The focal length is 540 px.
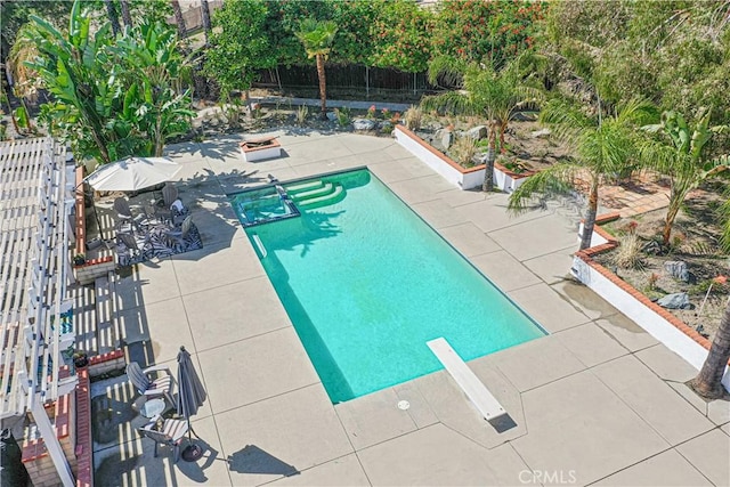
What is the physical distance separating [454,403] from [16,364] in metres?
7.90

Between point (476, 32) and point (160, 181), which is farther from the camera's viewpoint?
point (476, 32)

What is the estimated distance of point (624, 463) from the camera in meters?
9.97

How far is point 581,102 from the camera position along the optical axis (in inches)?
635

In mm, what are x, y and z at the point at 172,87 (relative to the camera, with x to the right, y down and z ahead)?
(-9054, -7361, 25641)

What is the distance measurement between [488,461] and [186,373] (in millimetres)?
5736

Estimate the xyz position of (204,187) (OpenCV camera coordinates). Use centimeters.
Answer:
(-589, -205, 2000)

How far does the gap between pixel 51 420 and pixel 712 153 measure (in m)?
15.8

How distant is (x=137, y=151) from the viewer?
1864 cm

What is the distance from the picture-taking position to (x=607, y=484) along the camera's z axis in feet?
31.6

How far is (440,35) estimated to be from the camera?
933 inches

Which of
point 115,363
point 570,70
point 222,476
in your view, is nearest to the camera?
point 222,476

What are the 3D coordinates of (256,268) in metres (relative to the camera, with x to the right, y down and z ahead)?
(-3.12, 0.72, 15.58)

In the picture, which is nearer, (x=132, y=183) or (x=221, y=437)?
(x=221, y=437)

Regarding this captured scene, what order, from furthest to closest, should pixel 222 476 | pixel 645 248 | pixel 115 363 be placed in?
pixel 645 248 > pixel 115 363 > pixel 222 476

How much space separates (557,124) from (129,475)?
1232 centimetres

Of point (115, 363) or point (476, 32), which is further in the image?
point (476, 32)

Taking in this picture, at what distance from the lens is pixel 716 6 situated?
13453 mm

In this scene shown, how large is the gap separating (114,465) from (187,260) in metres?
6.92

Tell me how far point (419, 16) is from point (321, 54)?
192 inches

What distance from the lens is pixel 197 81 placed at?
2781 cm

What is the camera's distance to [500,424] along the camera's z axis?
10.7 m

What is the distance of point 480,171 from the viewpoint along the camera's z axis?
19.3m
